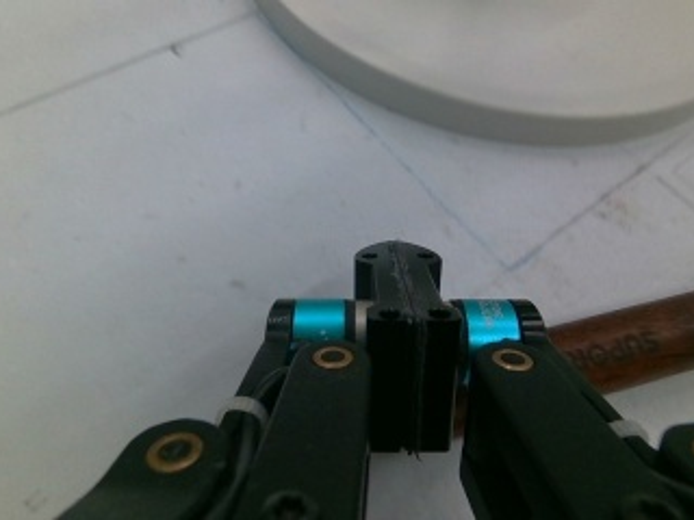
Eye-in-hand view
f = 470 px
[request] Find the distance between the point at x=265, y=83 and the camera. Measure in mm.
[reply] Approximately 153 millimetres.
[request] depth from camera for the point at x=582, y=76
Measure in mm.
[reply] Approximately 148 millimetres.
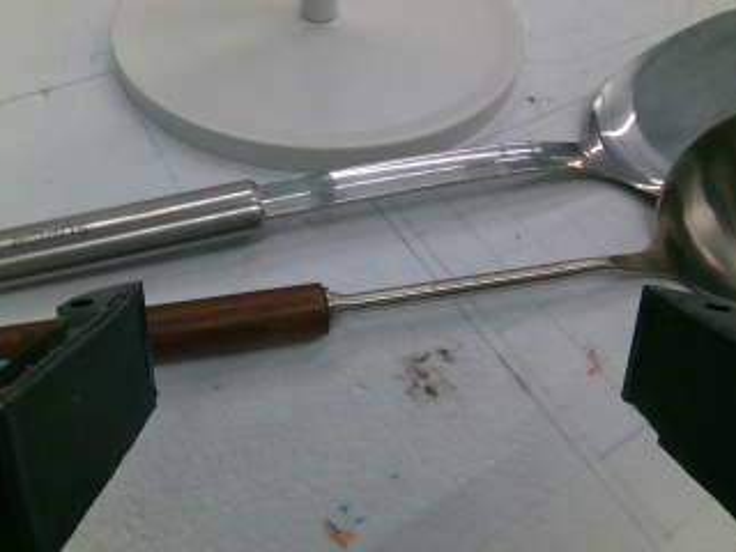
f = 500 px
[request] Find the distance between the point at x=81, y=417 and the camera. Measure in mm.
[reply] Approximately 68 millimetres.
[request] depth from camera for the point at x=254, y=472
Measure in mm.
[reply] Approximately 138 millimetres.
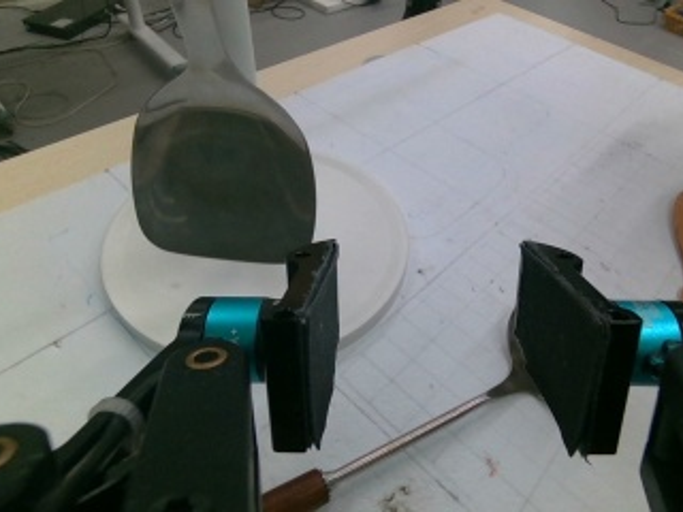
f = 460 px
[request] Find the distance between the point at x=500, y=190 and the camera. Measure in mm.
[reply] Approximately 393 millimetres.
[request] depth from camera for the point at x=71, y=146
Measure in mm.
[reply] Approximately 440 millimetres.
